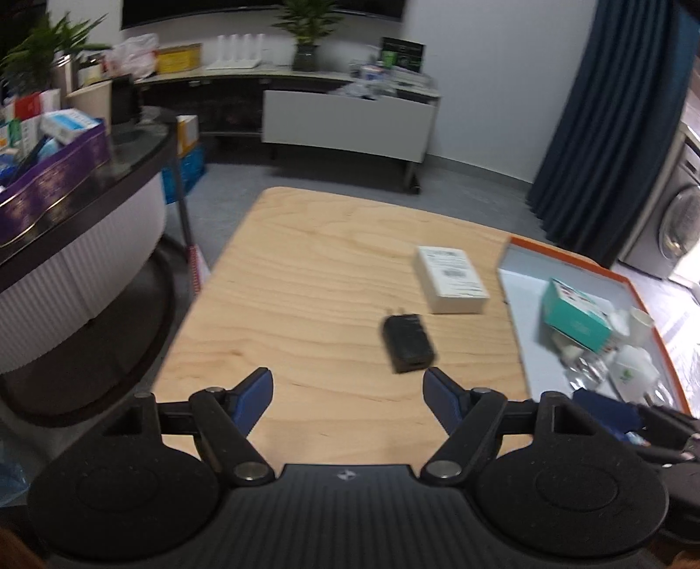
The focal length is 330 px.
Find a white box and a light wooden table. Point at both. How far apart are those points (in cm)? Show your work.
White box: pixel (453, 280), depth ≈ 31.4 cm
Light wooden table: pixel (306, 272), depth ≈ 33.1 cm
Offset across the image ≈ 14.7 cm
Depth offset = 33.1 - 31.4 = 1.7 cm
Straight-line distance = sqrt(offset across the image^2 + depth offset^2) = sqrt(14.7^2 + 1.7^2) = 14.8 cm
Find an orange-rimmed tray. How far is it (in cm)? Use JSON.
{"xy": [569, 258], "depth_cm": 35.7}
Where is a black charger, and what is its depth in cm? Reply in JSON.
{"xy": [409, 346], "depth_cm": 25.5}
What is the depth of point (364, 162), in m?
1.509
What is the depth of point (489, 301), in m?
0.340
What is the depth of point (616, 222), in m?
0.900
